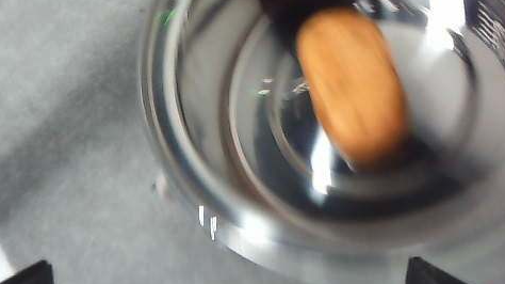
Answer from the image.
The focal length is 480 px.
Prompt: How broad is the orange-brown potato, in cm? Answer in a sentence.
Response: For the orange-brown potato, the width is 4.9 centimeters.

Prompt: Need the orange-brown potato's length. (in cm) Answer in a sentence.
Response: The span of the orange-brown potato along its longest direction is 9.9 centimeters.

Prompt: Compute the depth of the orange-brown potato in camera coordinates. (in cm) Answer in a sentence.
Response: Looking through the camera, the orange-brown potato is about 26.9 centimeters away.

